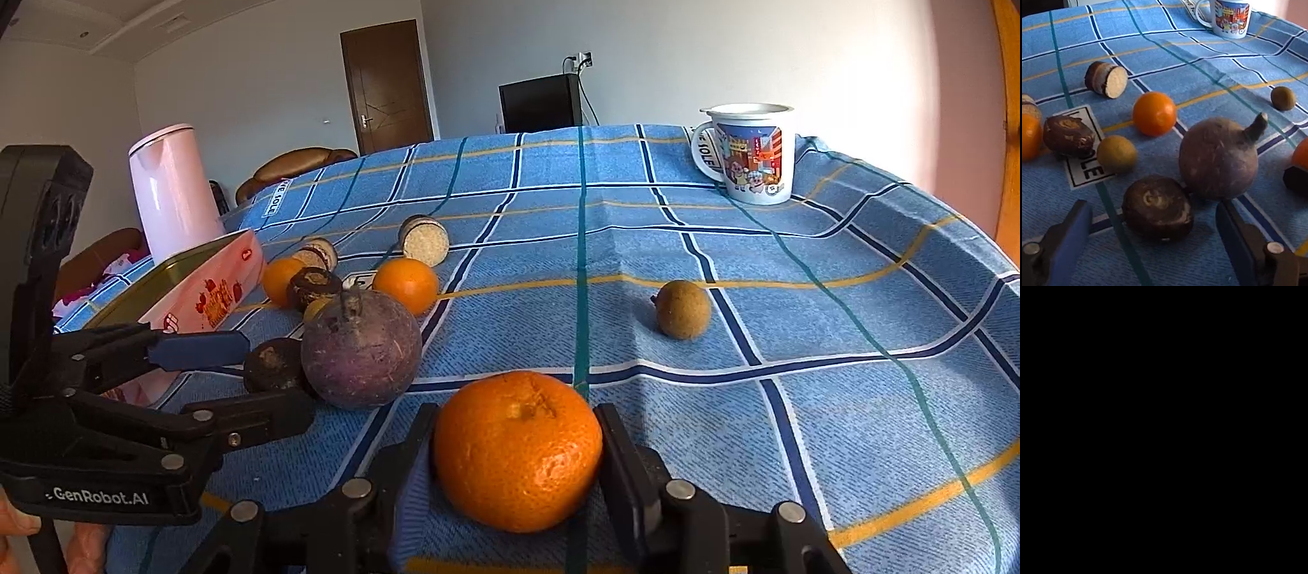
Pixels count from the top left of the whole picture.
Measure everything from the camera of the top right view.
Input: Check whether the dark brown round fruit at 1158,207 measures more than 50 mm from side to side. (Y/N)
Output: N
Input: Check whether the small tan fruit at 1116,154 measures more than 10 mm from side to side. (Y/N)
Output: Y
